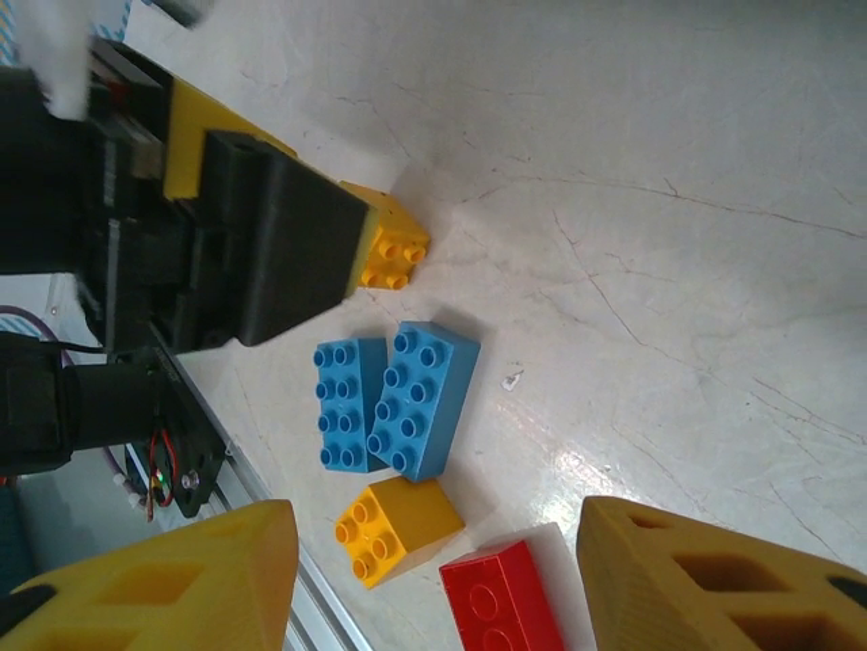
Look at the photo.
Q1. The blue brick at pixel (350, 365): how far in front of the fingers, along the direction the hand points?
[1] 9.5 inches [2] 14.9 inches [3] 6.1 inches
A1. [3] 6.1 inches

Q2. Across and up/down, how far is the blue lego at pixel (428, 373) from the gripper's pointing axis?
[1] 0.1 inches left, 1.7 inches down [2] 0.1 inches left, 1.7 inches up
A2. [1] 0.1 inches left, 1.7 inches down

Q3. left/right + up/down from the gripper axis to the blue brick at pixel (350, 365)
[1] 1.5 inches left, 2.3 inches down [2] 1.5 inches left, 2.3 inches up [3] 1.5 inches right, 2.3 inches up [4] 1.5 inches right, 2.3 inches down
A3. [1] 1.5 inches left, 2.3 inches down

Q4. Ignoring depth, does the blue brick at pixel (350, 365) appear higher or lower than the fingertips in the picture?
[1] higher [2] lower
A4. [1] higher

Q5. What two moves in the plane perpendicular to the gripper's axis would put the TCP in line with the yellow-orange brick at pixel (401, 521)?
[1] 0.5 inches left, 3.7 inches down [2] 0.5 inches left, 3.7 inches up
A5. [1] 0.5 inches left, 3.7 inches down

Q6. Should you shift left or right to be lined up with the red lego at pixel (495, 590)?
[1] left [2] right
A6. [2] right

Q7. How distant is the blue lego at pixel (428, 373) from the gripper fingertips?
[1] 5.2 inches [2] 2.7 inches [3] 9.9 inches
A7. [1] 5.2 inches

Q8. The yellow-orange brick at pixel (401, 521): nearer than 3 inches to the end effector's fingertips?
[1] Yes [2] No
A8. [2] No

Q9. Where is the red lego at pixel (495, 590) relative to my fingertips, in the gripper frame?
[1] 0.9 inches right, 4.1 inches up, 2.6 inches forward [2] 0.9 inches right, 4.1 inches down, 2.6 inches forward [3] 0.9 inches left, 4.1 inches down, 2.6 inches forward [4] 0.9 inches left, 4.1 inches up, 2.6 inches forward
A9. [2] 0.9 inches right, 4.1 inches down, 2.6 inches forward

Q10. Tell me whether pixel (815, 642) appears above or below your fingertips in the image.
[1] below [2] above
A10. [1] below

